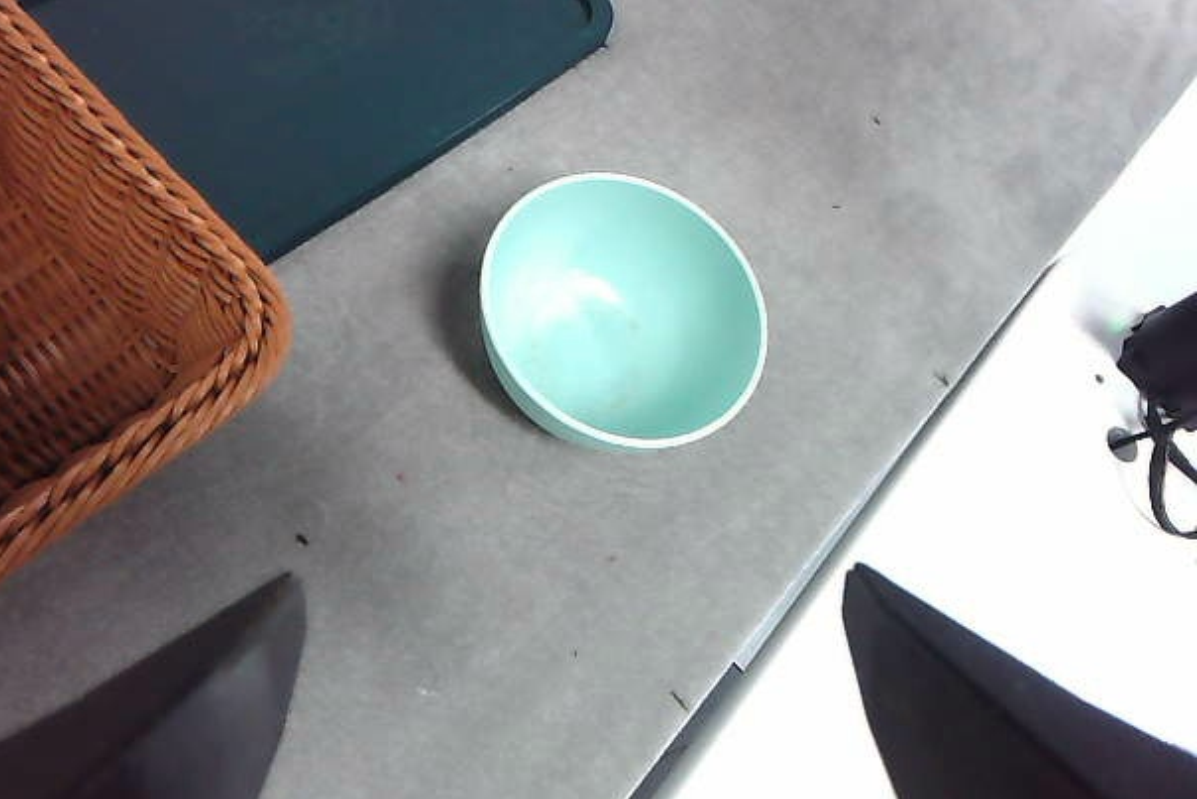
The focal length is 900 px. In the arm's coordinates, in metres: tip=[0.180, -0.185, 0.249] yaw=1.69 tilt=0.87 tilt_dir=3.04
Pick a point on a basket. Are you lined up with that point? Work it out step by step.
Basket: pixel (66, 355)
Where the gripper would land if lowered vertically: (420, 754)
Offset right in the image ≈ -0.141 m
Offset up in the image ≈ 0.130 m
Image right, in the arm's axes = (cos(yaw), sin(yaw)) = (cos(1.69), sin(1.69)) = (-0.119, 0.993)
Image up, in the arm's axes = (-sin(yaw), cos(yaw)) = (-0.993, -0.119)
Move = offset right * image right + offset up * image up = -0.141 * (-0.119, 0.993) + 0.130 * (-0.993, -0.119) = (-0.112, -0.155) m
New position = tip + move = (0.180, -0.185) + (-0.112, -0.155) = (0.068, -0.340) m
Length of the move = sqrt((-0.112)^2 + (-0.155)^2) = 0.191 m
Lined up (within 0.02 m)? 0.191 >= 0.02, so no
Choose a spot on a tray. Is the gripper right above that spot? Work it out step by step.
Tray: pixel (308, 50)
Where the gripper would land if lowered vertically: (420, 754)
Offset right in the image ≈ -0.078 m
Offset up in the image ≈ 0.297 m
Image right, in the arm's axes = (cos(yaw), sin(yaw)) = (cos(1.69), sin(1.69)) = (-0.119, 0.993)
Image up, in the arm's axes = (-sin(yaw), cos(yaw)) = (-0.993, -0.119)
Move = offset right * image right + offset up * image up = -0.078 * (-0.119, 0.993) + 0.297 * (-0.993, -0.119) = (-0.286, -0.113) m
New position = tip + move = (0.180, -0.185) + (-0.286, -0.113) = (-0.106, -0.298) m
Length of the move = sqrt((-0.286)^2 + (-0.113)^2) = 0.308 m
Lined up (within 0.02 m)? 0.308 >= 0.02, so no
